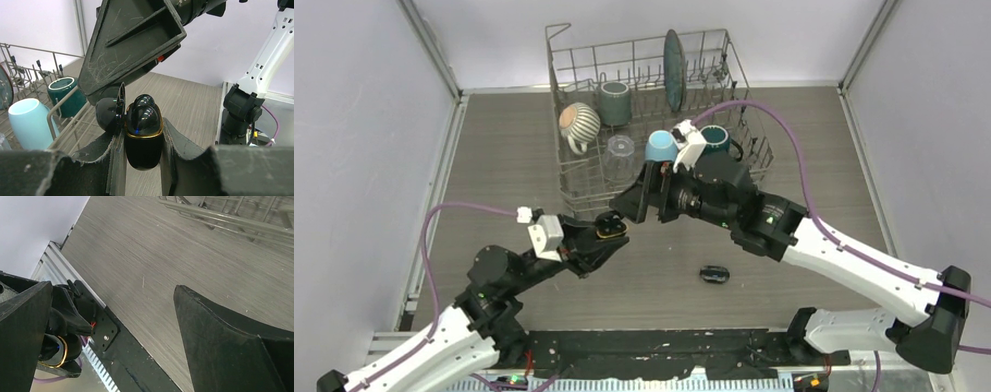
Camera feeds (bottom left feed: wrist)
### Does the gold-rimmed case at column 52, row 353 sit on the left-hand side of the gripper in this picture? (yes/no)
Yes

